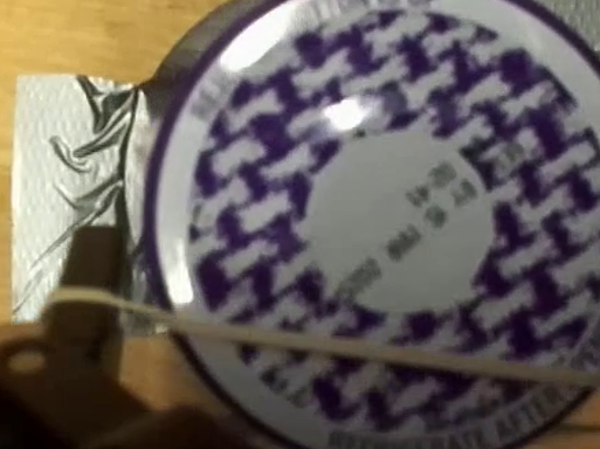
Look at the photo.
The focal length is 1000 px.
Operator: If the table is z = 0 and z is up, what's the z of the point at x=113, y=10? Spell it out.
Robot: zero centimetres
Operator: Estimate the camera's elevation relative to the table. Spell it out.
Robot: twenty-seven centimetres
